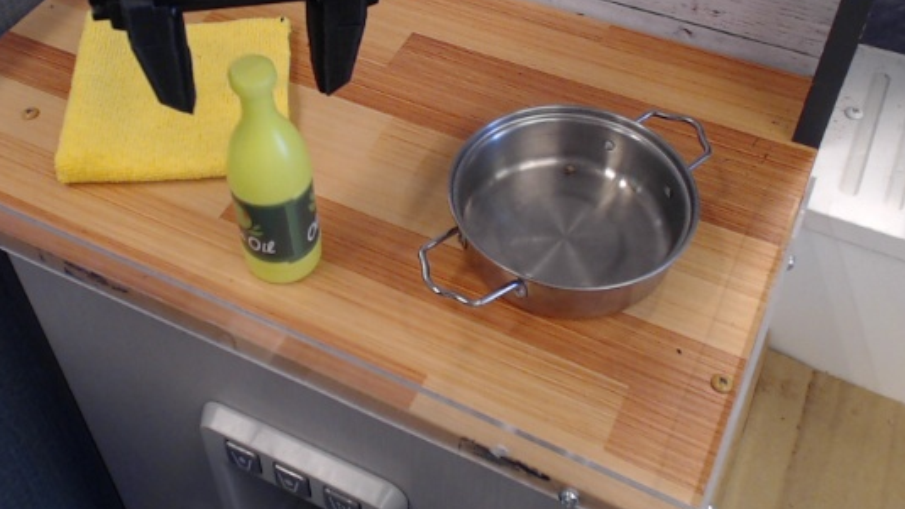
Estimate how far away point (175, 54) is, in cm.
33.7
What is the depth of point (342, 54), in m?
0.352
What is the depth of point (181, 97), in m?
0.352
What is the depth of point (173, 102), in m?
0.353
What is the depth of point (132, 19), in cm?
32.4
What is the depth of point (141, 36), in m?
0.329
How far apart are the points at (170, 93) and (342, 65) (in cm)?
6.0
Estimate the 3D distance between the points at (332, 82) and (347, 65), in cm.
0.9
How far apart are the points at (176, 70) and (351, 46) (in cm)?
5.9
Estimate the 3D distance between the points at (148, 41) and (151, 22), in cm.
0.8
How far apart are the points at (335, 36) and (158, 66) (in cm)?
6.0
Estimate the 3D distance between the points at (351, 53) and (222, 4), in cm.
4.7
